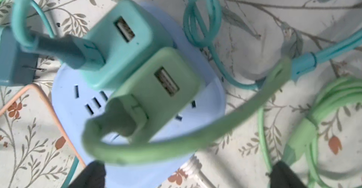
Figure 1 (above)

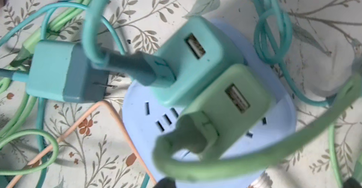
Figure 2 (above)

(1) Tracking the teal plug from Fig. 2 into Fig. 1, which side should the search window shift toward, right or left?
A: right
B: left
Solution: B
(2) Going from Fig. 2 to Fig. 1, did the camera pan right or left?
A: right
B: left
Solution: A
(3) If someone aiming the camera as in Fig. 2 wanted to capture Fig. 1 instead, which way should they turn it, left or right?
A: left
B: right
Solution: B
